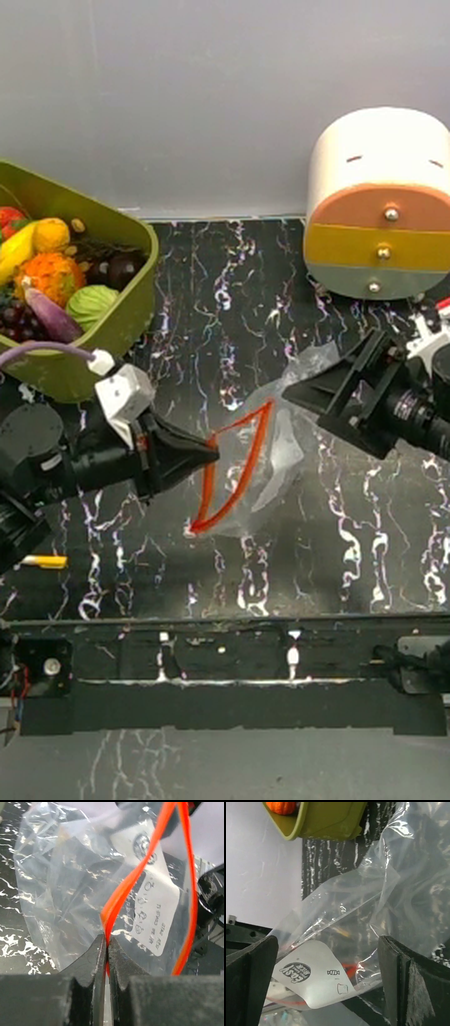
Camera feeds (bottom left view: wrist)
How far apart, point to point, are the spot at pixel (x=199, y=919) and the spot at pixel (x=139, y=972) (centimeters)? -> 42.7 cm
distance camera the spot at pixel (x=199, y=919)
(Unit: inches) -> 18.3 in
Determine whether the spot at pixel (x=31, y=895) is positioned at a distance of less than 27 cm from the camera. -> no
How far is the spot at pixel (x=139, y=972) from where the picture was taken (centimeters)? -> 8.3 cm
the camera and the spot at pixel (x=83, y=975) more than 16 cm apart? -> no
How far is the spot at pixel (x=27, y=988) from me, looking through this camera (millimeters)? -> 32 mm
